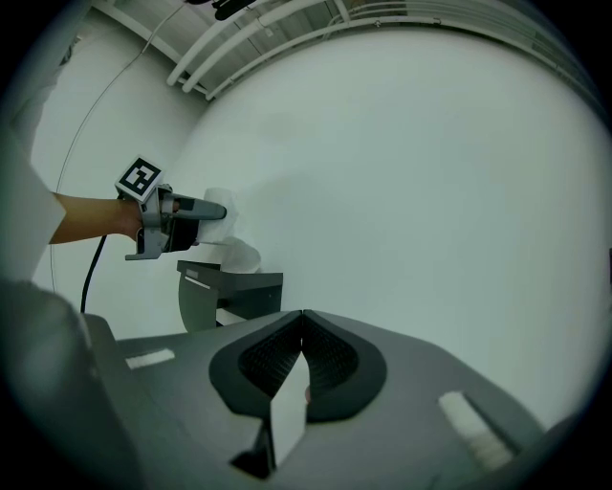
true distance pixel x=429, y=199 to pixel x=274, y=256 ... 0.285 meters
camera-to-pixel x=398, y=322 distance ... 0.172 meters
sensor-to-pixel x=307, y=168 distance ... 0.279 meters
